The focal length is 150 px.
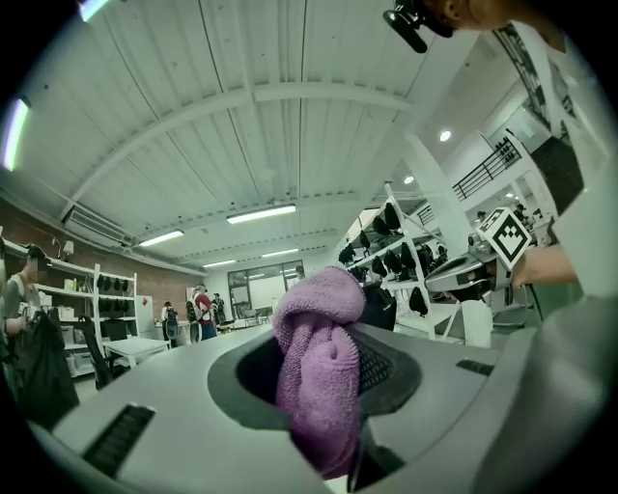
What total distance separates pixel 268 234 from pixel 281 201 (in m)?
1.500

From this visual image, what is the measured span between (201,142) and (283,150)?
3.291ft

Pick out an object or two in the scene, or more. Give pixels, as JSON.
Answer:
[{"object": "cloth", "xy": [321, 347]}]

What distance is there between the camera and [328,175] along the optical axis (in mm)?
2271

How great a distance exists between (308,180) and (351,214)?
1786mm

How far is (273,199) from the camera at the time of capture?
2079 mm

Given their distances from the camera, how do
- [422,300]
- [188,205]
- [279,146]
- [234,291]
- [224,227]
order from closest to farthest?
[422,300]
[279,146]
[188,205]
[224,227]
[234,291]

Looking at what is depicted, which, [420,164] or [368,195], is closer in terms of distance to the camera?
[420,164]

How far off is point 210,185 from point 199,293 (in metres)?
1.988

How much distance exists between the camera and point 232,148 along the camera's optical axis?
56.26 inches

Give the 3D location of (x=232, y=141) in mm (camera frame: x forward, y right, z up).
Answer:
(1344, -911, 1242)

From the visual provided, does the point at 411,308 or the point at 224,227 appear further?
the point at 224,227

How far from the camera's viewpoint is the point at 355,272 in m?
2.405

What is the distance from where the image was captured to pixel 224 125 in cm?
114.0

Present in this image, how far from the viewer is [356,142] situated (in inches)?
66.70

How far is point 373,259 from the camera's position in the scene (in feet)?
5.996

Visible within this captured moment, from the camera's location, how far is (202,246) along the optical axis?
363.5 cm

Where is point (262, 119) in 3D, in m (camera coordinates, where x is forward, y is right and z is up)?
(1.201, -0.517, 1.370)
